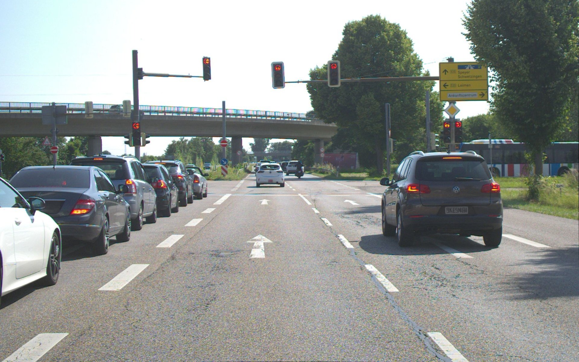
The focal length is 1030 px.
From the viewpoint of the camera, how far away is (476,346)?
8365mm

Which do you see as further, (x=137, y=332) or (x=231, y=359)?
(x=137, y=332)

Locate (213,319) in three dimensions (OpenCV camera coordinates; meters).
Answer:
(-0.70, 1.34, 9.75)

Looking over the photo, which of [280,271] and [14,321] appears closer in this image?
[14,321]

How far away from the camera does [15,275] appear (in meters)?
10.2

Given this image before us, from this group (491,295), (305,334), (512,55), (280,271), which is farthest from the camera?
(512,55)

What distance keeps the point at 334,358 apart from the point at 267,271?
20.0 feet

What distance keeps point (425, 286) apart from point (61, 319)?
4718mm

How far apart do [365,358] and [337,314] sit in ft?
7.82

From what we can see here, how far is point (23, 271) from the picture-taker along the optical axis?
34.5 feet

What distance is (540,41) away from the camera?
38.2 meters

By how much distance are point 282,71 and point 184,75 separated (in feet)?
17.7

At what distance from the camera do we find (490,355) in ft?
26.4

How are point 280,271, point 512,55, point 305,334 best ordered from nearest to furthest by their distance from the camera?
point 305,334 < point 280,271 < point 512,55

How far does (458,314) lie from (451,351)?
1913 mm

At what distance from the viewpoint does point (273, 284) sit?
12.6 m

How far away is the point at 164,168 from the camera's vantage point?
92.0 feet

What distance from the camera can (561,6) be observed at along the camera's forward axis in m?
38.1

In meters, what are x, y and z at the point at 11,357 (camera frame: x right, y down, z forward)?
(-2.13, 1.38, 7.95)

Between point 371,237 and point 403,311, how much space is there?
9.94 metres

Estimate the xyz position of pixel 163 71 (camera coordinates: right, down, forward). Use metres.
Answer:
(-5.95, -5.05, 49.63)

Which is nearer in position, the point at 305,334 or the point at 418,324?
the point at 305,334

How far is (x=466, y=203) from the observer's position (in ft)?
55.9
